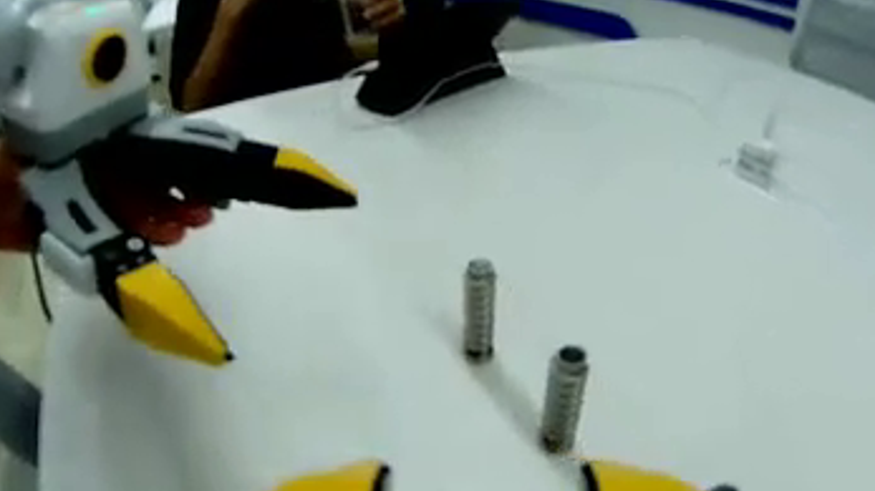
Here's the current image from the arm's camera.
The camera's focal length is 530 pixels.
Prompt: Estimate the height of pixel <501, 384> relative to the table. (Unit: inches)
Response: 0.0

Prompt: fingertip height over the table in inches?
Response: 3.3

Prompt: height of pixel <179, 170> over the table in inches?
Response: 4.2

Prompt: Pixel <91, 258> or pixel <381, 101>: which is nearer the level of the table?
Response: pixel <381, 101>

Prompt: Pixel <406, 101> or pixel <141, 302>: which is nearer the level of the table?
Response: pixel <406, 101>

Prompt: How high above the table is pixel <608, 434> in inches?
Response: 0.0

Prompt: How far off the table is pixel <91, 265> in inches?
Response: 4.5

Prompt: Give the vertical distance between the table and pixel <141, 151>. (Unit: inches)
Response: 4.7

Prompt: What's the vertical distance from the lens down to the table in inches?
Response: 7.9

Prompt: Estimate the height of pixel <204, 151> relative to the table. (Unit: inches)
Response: 4.5

